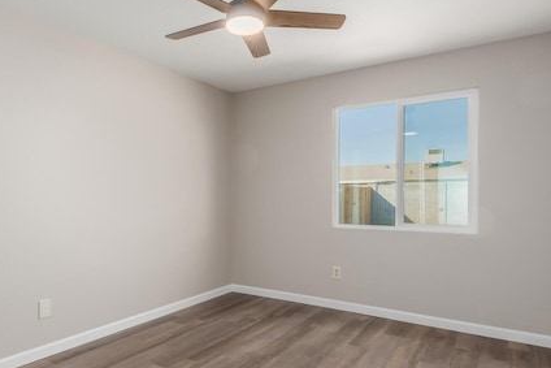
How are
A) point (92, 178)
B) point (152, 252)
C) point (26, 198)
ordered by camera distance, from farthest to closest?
point (152, 252) > point (92, 178) > point (26, 198)

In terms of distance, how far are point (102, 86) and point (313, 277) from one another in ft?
9.10

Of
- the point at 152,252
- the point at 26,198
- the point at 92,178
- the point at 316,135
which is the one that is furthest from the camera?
the point at 316,135

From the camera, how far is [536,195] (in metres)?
3.27

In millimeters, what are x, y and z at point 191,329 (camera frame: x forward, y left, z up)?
(3195, 734, -1268)

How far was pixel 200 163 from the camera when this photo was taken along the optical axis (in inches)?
163

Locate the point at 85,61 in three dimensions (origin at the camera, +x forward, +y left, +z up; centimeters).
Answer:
(290, 150, 96)

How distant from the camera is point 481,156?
345 centimetres

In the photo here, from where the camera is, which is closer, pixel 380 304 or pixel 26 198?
pixel 26 198

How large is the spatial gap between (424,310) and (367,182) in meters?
1.29

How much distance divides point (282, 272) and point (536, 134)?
2537mm

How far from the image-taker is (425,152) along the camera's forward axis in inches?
148

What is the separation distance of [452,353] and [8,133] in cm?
351

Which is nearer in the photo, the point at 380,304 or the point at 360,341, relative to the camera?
the point at 360,341

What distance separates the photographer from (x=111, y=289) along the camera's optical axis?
9.96 feet

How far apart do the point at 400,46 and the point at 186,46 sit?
177cm

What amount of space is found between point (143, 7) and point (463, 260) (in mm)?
3203

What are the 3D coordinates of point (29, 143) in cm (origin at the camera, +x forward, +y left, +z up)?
(248, 172, 28)

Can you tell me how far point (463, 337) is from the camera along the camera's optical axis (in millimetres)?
3320

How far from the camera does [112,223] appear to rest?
10.1ft

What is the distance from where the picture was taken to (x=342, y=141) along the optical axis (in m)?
4.15

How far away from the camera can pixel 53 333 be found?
2.57m
